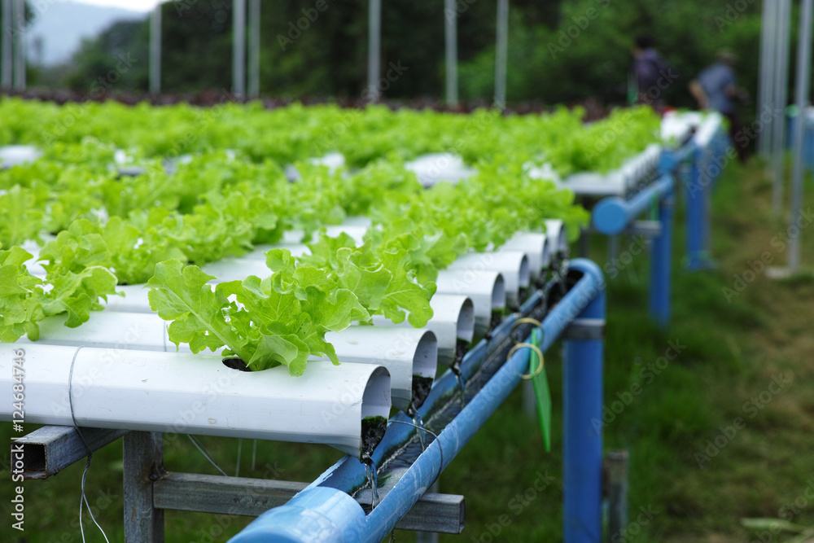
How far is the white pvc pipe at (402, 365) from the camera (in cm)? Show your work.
Edges: (326, 339), (437, 340)
True span ~ 19.3 cm
Apparent span = sqrt((437 - 326)**2 + (340 - 339)**2) = 111 px
Focal length ~ 850 px
Depth = focal length * true span / apparent span = 850 * 19.3 / 111 = 147.8 cm
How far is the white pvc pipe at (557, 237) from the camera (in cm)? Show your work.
Edges: (550, 219), (554, 254)
True span ~ 11.3 cm
Apparent span = sqrt((554 - 550)**2 + (254 - 219)**2) = 35 px
Depth = focal length * true span / apparent span = 850 * 11.3 / 35 = 274.4 cm
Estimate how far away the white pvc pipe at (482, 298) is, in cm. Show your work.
Edges: (436, 292), (505, 292)
True span ~ 15.0 cm
Apparent span = 505 - 436 = 69 px
Depth = focal length * true span / apparent span = 850 * 15.0 / 69 = 184.8 cm
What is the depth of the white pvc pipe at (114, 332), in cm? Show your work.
Edges: (38, 325), (167, 333)
True span ~ 23.2 cm
Apparent span = sqrt((167 - 38)**2 + (333 - 325)**2) = 129 px
Depth = focal length * true span / apparent span = 850 * 23.2 / 129 = 152.9 cm
